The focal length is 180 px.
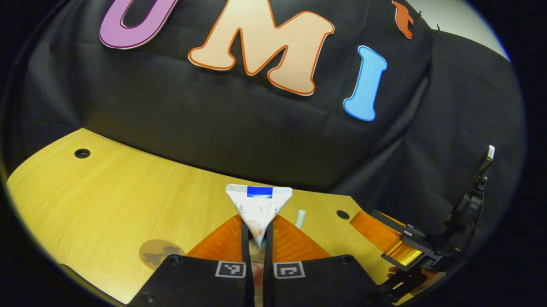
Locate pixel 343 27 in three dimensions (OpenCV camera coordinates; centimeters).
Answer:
(23.1, -43.4, 38.8)

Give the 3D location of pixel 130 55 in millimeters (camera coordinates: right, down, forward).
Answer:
(-382, -291, 290)

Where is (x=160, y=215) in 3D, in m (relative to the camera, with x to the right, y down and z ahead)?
(-0.226, 0.150, 0.291)

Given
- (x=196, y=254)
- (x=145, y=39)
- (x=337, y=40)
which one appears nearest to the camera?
(x=196, y=254)

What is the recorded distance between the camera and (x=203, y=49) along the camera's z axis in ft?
1.134

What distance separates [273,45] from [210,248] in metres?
0.485

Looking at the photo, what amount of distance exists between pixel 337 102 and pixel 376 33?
0.350 meters

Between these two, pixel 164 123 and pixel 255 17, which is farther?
pixel 164 123

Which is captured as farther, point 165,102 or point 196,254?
point 165,102

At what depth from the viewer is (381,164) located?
2.203ft

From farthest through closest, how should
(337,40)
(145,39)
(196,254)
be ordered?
1. (337,40)
2. (145,39)
3. (196,254)

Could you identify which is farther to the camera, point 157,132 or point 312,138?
point 312,138

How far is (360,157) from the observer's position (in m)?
0.632

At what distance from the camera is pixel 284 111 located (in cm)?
48.7

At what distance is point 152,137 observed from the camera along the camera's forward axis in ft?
1.424

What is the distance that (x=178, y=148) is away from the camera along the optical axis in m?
0.473

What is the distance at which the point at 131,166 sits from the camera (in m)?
0.372

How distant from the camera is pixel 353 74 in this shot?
46.6 cm

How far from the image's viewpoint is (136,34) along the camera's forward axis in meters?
0.255

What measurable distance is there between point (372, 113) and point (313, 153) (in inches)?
10.68

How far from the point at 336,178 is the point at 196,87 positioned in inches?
23.30

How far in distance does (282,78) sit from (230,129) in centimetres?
21.5

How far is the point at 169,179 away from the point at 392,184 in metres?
0.893
